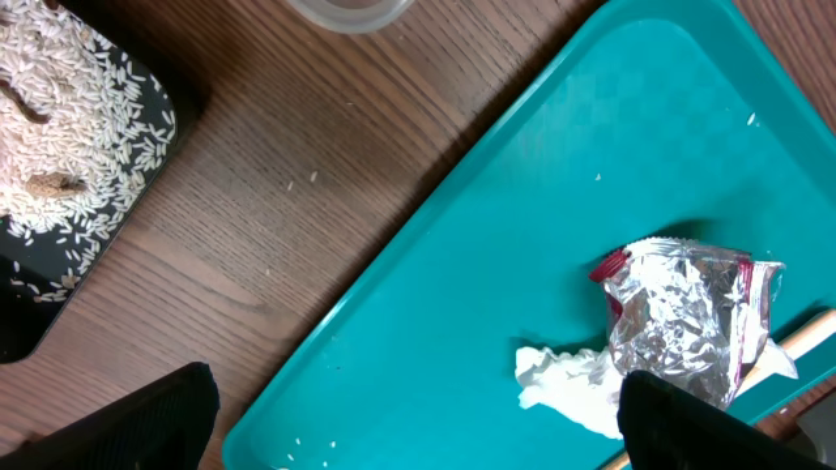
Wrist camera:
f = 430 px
As seen from the camera, a string stretched from the foil wrapper to the gripper would run in which direction, left or right?
(A) right (B) left
Answer: (B) left
Should a hand pushing the foil wrapper toward the gripper rest on its left side, camera's view?
(A) no (B) yes
Answer: (A) no
Suppose the teal tray located at (628, 154) gets nudged to the right in the picture; would it end up more centred?
(A) yes (B) no
Answer: (B) no
